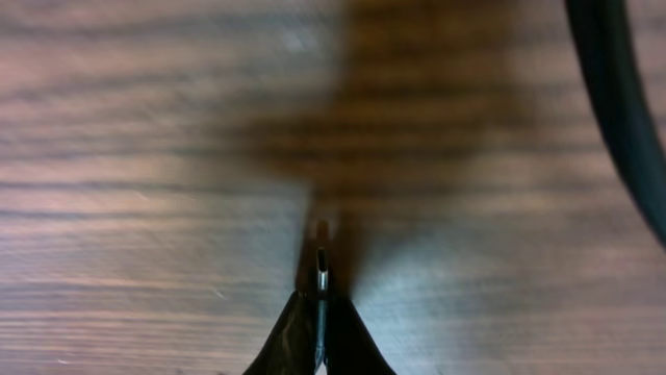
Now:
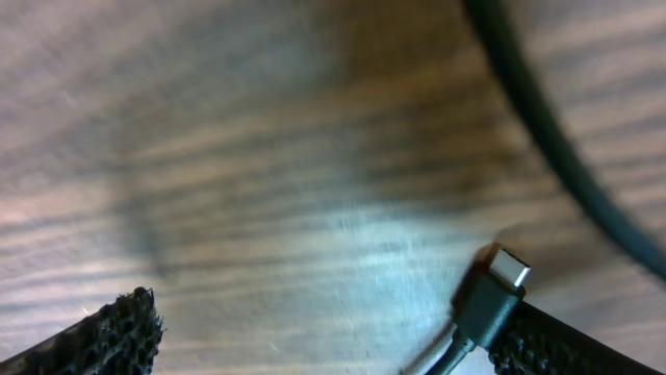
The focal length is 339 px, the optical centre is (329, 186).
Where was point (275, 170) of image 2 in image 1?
[244, 63]
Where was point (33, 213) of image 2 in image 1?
out of view
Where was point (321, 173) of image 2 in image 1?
[303, 77]
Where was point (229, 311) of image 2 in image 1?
[167, 245]
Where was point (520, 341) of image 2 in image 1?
on the gripper
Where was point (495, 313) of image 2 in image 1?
moved
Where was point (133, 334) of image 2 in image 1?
on the gripper
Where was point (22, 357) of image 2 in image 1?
on the gripper
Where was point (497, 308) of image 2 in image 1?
moved
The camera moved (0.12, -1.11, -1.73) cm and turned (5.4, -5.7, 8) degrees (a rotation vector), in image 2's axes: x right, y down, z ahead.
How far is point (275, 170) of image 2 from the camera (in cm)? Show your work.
Same point in image 1: (244, 63)
Lens distortion: small
Without the rotation = (244, 63) rotated by (-5.4, 5.7, -8) degrees = (268, 110)
Shift in y = 110 - 170 = -60 px
Pixels from centre = 110 - 186 = -76 px
Depth = (focal length * move down - pixels from centre * move ahead) / shift = (339 * (-1.11) - (-76) * (-1.73)) / (-60) = (-376.29 - 131.48) / (-60) = -507.77 / (-60) = 8.5 cm
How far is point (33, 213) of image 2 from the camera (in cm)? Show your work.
Same point in image 1: out of view, so can't triangulate
Depth ≈ 10.0 cm
